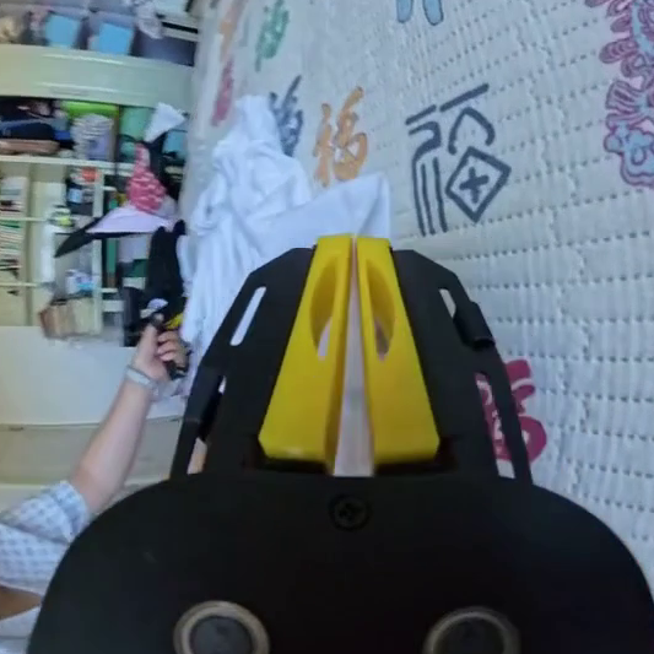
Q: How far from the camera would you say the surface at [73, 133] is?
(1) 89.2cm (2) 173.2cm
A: (2)
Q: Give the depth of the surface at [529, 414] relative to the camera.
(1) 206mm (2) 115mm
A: (2)
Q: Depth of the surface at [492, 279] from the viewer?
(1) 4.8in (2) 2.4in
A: (1)
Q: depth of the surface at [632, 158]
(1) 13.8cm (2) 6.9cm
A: (2)
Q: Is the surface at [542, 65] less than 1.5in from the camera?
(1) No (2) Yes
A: (1)
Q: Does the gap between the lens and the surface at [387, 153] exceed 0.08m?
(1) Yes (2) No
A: (1)
